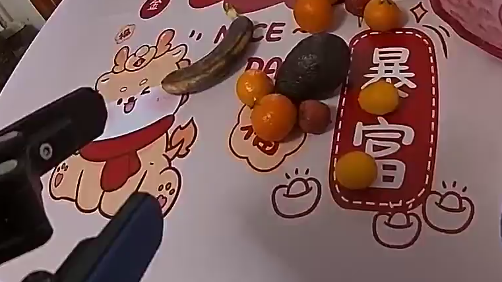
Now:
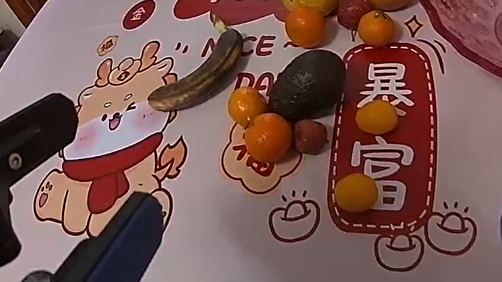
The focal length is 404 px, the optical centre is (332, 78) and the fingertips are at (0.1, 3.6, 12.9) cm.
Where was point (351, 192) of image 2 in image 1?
[351, 170]
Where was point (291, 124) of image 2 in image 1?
[295, 105]
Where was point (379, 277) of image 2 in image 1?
[377, 254]
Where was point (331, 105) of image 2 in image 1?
[336, 87]
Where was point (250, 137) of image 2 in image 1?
[256, 116]
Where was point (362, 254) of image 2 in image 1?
[360, 231]
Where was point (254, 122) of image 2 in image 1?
[260, 102]
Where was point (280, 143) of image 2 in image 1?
[285, 122]
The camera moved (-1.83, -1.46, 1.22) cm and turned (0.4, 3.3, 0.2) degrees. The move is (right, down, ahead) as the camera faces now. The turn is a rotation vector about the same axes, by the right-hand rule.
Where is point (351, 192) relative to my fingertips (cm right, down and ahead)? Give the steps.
In image 1: (351, 170)
Lens distortion: small
Without the rotation = (351, 170) rotated by (-0.4, -3.3, -0.2) degrees = (328, 173)
Disparity in x = 328 - 351 = -23 px
Pixels from centre = 328 - 332 = -4 px
Depth = (focal length * move right - pixels from centre * move ahead) / disparity = (404 * (-1.83) - (-4) * 1.22) / (-23) = (-739.32 - (-4.88)) / (-23) = -734.44 / (-23) = 31.9 cm
Right of the camera: about 1.6 cm
Down from the camera: about 9.3 cm
From the fingertips = (right, down, depth) - fingertips = (1.6, 9.3, 31.9) - (0.1, 3.6, 12.9) = (1.5, 5.7, 19.0) cm
Would the fingertips close on that exact spot? no
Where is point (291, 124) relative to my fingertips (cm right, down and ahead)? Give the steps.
In image 1: (295, 105)
Lens distortion: too large to triangulate
Depth by eye: about 38.6 cm
Right of the camera = (x - centre x) * depth / focal length = (291 - 332) * 38.6 / 404 = -3.9 cm
Down from the camera = (y - centre y) * depth / focal length = (124 - 78) * 38.6 / 404 = 4.4 cm
From the fingertips = (right, down, depth) - fingertips = (-3.9, 4.4, 38.6) - (0.1, 3.6, 12.9) = (-4.0, 0.8, 25.7) cm
Would the fingertips close on that exact spot? no
